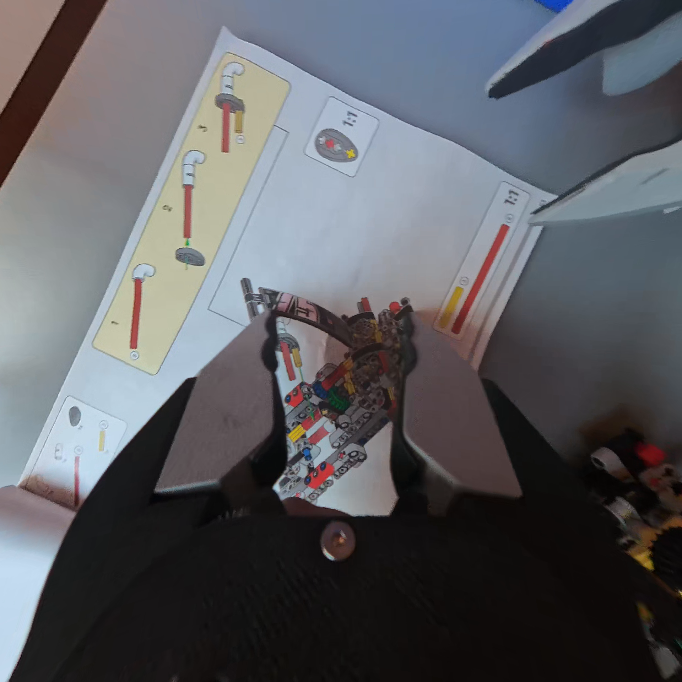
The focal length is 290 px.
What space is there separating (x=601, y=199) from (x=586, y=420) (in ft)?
0.390

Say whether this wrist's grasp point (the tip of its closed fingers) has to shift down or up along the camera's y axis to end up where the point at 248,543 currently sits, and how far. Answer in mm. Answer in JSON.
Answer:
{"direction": "down", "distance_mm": 50}

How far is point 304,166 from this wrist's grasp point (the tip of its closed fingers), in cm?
8.1

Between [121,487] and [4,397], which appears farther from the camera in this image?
[4,397]

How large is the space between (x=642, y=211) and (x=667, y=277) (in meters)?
0.101

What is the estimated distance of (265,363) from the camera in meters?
0.102

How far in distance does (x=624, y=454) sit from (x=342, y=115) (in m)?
0.222

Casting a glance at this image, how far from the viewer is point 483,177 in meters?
0.154

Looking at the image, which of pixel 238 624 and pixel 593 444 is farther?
pixel 593 444

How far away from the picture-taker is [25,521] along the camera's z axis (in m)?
0.133

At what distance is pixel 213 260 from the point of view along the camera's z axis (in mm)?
152

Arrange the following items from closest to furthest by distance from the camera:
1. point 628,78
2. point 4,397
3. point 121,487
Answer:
point 121,487 → point 628,78 → point 4,397

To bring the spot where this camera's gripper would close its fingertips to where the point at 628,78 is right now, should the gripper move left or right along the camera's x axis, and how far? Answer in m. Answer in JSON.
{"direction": "right", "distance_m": 0.120}

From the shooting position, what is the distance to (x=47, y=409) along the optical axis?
15.3 centimetres

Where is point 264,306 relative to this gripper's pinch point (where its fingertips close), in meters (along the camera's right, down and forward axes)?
(-0.040, -0.003, -0.001)

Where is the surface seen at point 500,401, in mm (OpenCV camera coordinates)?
(46, 18, 83)

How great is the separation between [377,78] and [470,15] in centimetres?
6.2

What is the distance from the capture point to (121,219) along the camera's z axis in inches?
6.10

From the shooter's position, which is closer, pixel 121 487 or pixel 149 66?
pixel 121 487

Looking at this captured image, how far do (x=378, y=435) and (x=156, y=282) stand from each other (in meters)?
0.142

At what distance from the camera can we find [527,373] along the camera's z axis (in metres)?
0.155

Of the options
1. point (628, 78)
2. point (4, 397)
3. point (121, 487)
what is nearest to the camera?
point (121, 487)

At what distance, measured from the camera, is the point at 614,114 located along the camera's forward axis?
0.512 feet

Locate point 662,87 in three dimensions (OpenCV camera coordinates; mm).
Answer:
(176, -139, 156)

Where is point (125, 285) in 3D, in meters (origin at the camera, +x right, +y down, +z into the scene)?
(-0.114, -0.030, 0.151)

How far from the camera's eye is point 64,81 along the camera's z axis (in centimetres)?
15.6

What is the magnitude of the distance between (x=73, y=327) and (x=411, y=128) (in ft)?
0.694
